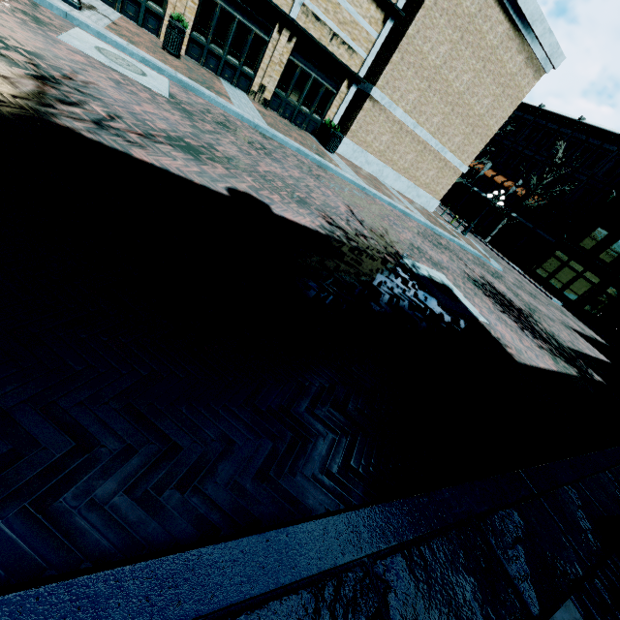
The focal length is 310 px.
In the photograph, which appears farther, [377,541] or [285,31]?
[285,31]

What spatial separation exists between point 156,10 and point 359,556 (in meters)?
17.5

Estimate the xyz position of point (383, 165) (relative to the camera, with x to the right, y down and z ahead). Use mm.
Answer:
(4490, -8891, 19031)

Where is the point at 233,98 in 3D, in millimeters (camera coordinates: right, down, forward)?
(-2829, -7874, 11531)

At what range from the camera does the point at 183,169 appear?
474 cm

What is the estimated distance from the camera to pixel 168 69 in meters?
8.89

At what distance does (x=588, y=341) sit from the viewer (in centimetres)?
1747

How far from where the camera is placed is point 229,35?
13031 millimetres

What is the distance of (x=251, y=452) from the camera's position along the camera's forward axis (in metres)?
2.03

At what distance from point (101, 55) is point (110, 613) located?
31.1 feet

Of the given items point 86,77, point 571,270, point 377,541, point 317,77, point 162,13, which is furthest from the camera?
point 571,270

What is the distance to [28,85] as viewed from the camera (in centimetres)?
402

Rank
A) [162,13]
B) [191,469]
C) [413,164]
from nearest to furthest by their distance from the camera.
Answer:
[191,469]
[162,13]
[413,164]

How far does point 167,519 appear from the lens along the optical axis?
154 cm

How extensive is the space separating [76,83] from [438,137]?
63.9 feet

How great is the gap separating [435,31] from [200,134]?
15.5 m

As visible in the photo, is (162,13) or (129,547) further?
(162,13)

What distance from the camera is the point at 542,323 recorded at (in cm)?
1306

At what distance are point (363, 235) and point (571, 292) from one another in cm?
2779

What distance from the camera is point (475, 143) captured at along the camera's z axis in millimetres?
20062

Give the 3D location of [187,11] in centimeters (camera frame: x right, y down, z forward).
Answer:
(-477, -1163, 1206)

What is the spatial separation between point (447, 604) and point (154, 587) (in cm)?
168

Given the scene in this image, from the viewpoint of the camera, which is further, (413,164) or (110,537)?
(413,164)
